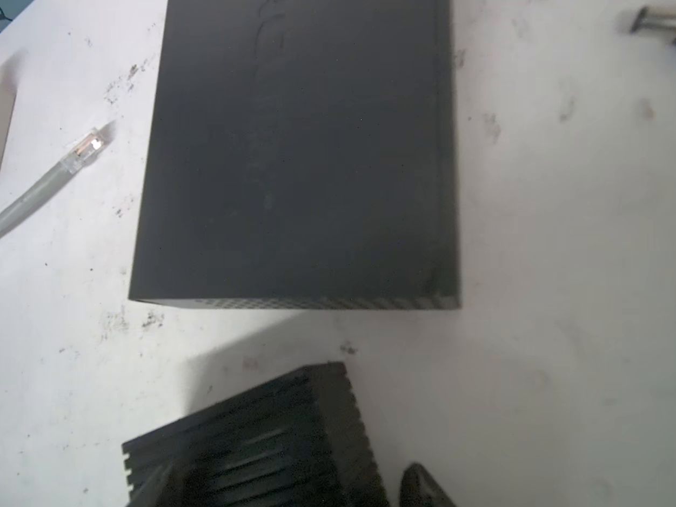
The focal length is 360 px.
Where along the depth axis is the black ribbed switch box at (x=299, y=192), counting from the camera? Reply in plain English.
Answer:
Around 10.1 cm.
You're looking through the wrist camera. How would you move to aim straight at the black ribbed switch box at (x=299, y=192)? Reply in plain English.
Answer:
0.3 cm right and 6.1 cm up in the tool frame.
